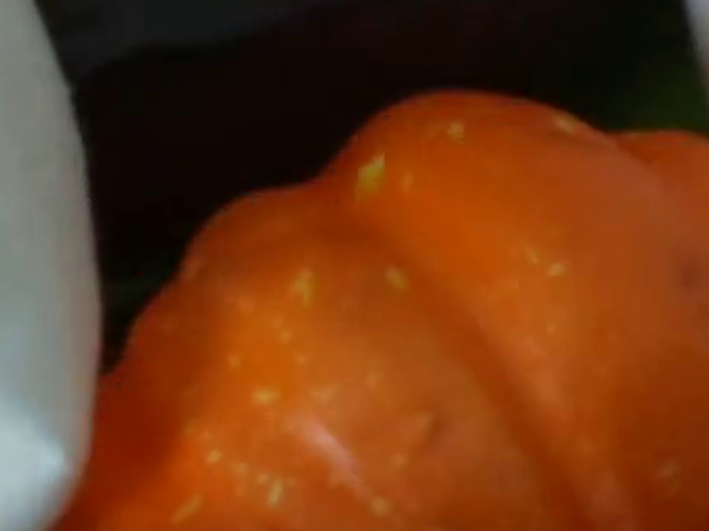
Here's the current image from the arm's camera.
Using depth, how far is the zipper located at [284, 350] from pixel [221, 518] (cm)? not in view
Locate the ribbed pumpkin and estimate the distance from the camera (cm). [474, 379], 10.7 cm
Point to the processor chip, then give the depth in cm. not in view
